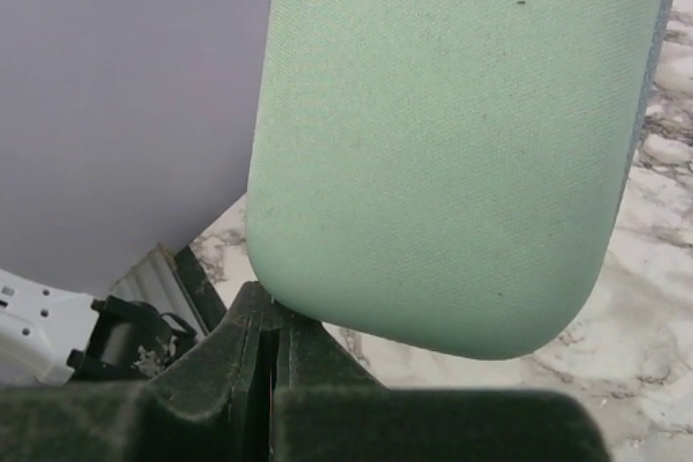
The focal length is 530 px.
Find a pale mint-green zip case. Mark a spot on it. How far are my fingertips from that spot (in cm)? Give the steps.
Where the fingertips would meet: pixel (277, 297), depth ≈ 14.9 cm
Pale mint-green zip case: pixel (462, 49), depth ≈ 8.4 cm
Ahead = object depth − fingertip depth = 8.4 − 14.9 = -6.5 cm
Right of the fingertips ≈ 3.2 cm
Down from the fingertips ≈ -4.8 cm
Straight-line distance = √(ahead² + right² + down²) = √((-6.5)² + 3.2² + (-4.8)²) = 8.7 cm
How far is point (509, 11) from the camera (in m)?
0.082
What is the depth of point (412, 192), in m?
0.089
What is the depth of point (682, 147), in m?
0.406
